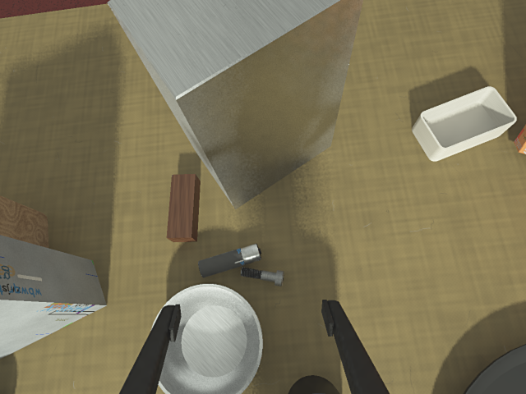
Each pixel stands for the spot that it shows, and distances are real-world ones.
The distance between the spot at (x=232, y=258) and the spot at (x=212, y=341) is 6.5 cm.
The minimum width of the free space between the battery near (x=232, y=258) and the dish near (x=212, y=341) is 1.2 cm.
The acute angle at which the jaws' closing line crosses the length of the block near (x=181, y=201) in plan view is 89°.
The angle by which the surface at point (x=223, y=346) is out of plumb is 90°.
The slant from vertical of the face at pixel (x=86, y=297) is 0°.
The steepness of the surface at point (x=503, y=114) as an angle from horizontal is 90°.
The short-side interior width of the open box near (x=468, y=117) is 3.6 cm.
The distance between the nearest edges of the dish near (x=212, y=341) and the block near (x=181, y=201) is 4.1 cm.
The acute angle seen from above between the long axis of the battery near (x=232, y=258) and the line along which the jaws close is 15°.
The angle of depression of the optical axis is 71°.
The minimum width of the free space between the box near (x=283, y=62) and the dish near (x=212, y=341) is 6.7 cm.
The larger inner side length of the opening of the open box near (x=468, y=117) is 6.7 cm.
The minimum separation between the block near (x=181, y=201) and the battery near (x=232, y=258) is 1.8 cm.
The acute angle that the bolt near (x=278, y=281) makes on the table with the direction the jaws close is 12°.
